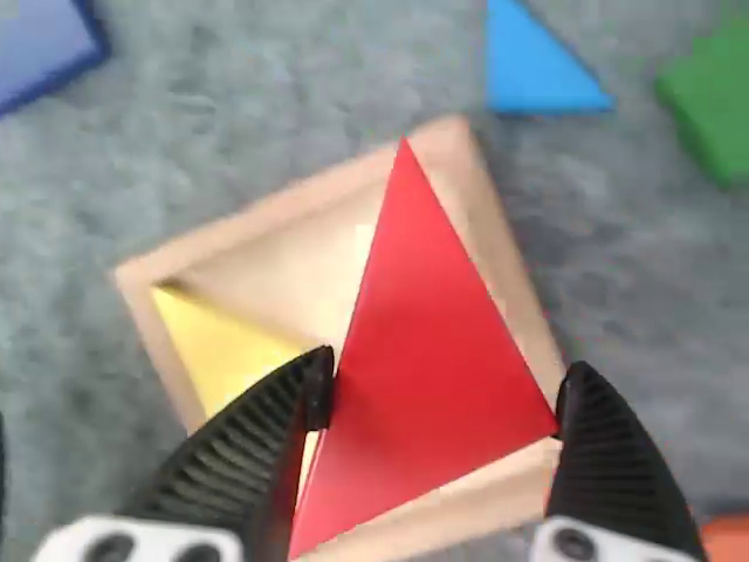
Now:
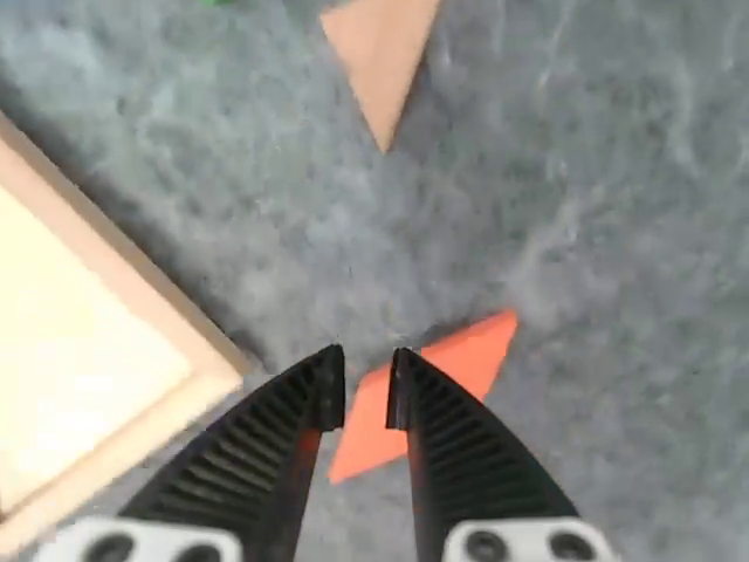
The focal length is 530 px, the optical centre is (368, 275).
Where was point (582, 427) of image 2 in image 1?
out of view
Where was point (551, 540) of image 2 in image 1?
on the gripper
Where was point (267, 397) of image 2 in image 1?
on the gripper
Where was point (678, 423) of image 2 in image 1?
out of view
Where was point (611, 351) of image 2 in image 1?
out of view
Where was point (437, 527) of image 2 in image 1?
on the gripper
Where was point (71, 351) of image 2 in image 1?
hidden
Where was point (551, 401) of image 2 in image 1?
out of view
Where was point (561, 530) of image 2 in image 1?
on the gripper
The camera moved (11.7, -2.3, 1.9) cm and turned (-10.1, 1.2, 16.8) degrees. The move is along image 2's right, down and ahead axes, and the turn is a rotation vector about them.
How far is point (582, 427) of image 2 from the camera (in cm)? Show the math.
In image 1: out of view, so can't triangulate
Depth by eye ≈ 16.5 cm
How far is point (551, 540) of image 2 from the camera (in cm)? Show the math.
In image 1: it moves with the camera, so can't triangulate
Depth by eye ≈ 7.3 cm
